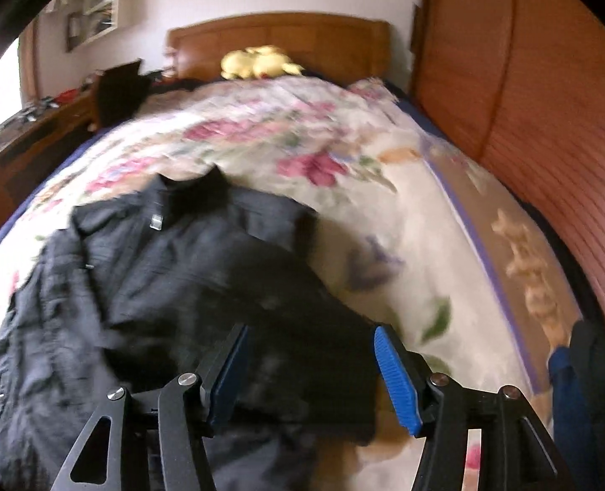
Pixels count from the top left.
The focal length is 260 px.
The point at (332,102) is how far from the camera?
Its depth is about 99.5 cm.

Let me know how far beyond the point at (367,170) the point at (202,59) sits along the viewing direction.
It's 82.9 cm farther away.

Next: the point at (289,217) or the point at (163,92), which is closer to the camera?
That's the point at (289,217).

Depth to the point at (261,83), please.
119.6 cm or so.

From the camera, how far is the point at (371,239)?
Approximately 36.6 cm.

How long would a straight line from the point at (367,170) to the point at (371,239) be?
I get 17.9 cm.

how far between the point at (202,59) and the point at (261,83)
Estimated: 55.7 cm.

